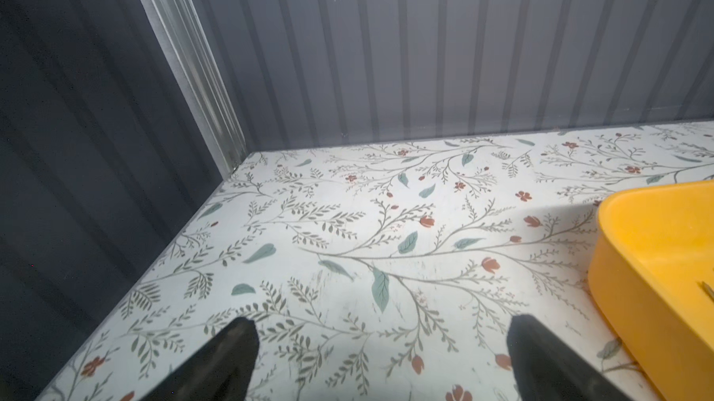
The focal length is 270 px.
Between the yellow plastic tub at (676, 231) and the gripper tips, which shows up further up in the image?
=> the yellow plastic tub at (676, 231)
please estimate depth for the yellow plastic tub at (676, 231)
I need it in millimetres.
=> 208 millimetres
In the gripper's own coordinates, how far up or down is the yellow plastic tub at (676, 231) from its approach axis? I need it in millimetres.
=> 41 millimetres down
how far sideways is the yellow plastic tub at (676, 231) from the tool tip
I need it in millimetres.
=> 232 millimetres to the right
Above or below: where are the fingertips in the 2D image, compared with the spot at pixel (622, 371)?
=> above
